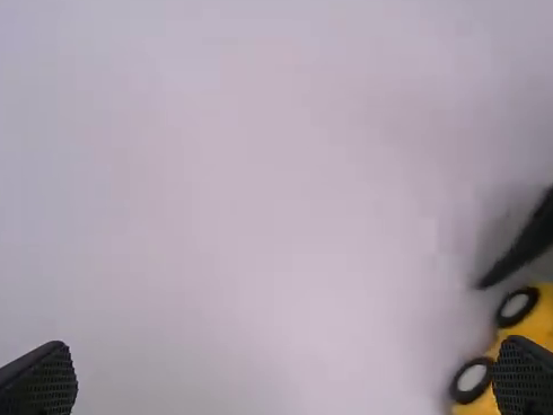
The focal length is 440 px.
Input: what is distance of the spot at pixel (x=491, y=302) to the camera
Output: Roughly 25.0 cm from the viewpoint.
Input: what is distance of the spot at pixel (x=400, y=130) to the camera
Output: Roughly 27.6 cm from the viewpoint.
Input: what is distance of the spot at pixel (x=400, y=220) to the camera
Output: Roughly 25.6 cm from the viewpoint.
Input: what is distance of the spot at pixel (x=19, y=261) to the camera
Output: Roughly 21.2 cm from the viewpoint.
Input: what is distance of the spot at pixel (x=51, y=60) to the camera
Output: Roughly 24.9 cm from the viewpoint.
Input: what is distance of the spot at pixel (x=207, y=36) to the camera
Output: Roughly 27.2 cm from the viewpoint.
